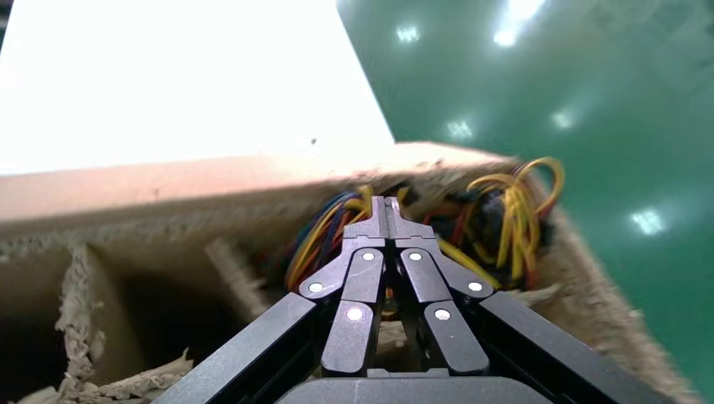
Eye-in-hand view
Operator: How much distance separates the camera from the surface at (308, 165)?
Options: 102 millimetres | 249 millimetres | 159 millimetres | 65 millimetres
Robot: 249 millimetres
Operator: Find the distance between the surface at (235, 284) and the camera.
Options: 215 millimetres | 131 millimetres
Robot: 215 millimetres
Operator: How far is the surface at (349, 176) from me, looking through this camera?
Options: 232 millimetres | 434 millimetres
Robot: 232 millimetres
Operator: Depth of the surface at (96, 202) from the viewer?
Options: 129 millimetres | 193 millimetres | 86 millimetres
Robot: 193 millimetres
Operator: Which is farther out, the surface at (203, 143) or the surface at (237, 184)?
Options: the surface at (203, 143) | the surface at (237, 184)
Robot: the surface at (203, 143)
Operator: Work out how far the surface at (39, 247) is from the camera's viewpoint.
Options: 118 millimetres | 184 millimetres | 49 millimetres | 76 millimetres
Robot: 184 millimetres
